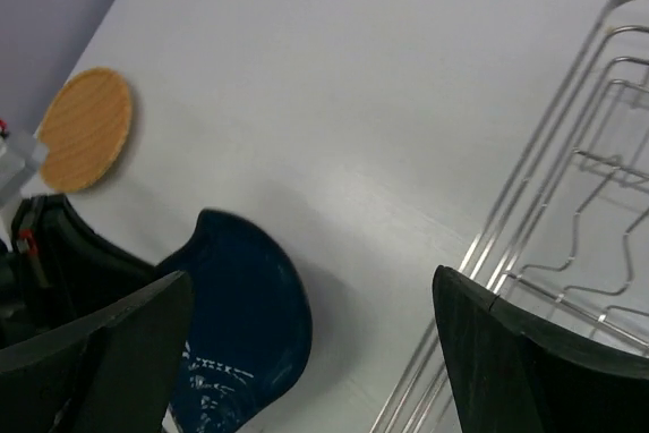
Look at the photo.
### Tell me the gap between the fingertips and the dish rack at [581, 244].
About 11.0 inches.

